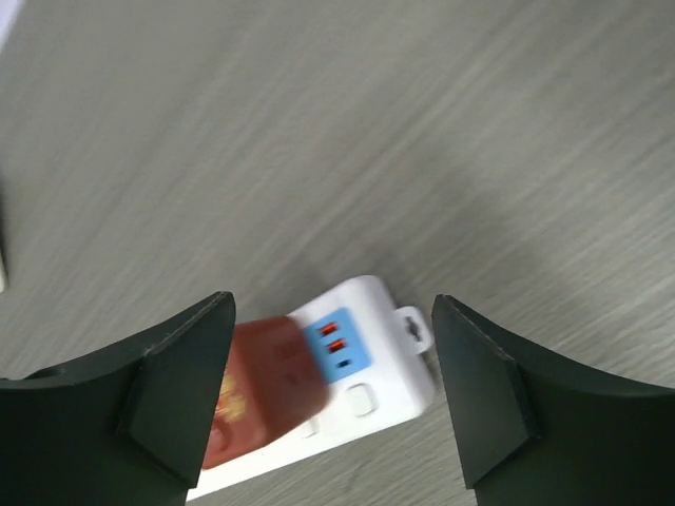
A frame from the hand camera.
<question>Point 296,74: more than 10 centimetres from the lens or not?</question>
<answer>yes</answer>
<question>need distance point 539,218 to point 293,44
Report lengths in cm. A rough figure will do. Digits only.</question>
<answer>19</answer>
<question>Camera-to-point 289,332 range? Report lengths in cm. A rough figure will do. Digits only.</question>
<answer>22</answer>
<question>Which one is more distant from the lens: point 293,44 or point 54,115?</question>
<answer>point 54,115</answer>
<question>Find the depth of point 631,83. Report lengths in cm. A rough figure will do. Digits only.</question>
<answer>19</answer>
<question>Can you tell how far point 539,218 is from the camera? Report lengths in cm. A rough figure will do. Digits only.</question>
<answer>21</answer>
<question>distance camera point 344,92
Report lengths in cm. A rough figure will do. Digits only.</question>
<answer>26</answer>
<question>How far off is point 631,83 from point 54,115? Report lengths in cm. A rough figure will do. Digits only.</question>
<answer>47</answer>
